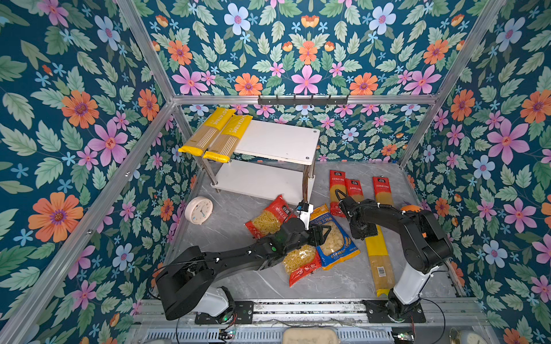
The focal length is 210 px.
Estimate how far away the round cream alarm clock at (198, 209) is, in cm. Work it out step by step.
Opposite edges: (185, 204), (211, 214)
Real span ≈ 13.3 cm
Apparent span = √((211 − 185)² + (214 − 204)²) = 28 px
Depth = focal length × real span / apparent span = 210 × 13.3 / 28 = 99.8 cm
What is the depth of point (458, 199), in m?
0.87
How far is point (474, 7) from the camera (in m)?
0.70
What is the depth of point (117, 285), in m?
0.69
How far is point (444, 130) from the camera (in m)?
0.93
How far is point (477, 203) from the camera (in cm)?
78.4
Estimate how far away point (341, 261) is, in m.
0.87
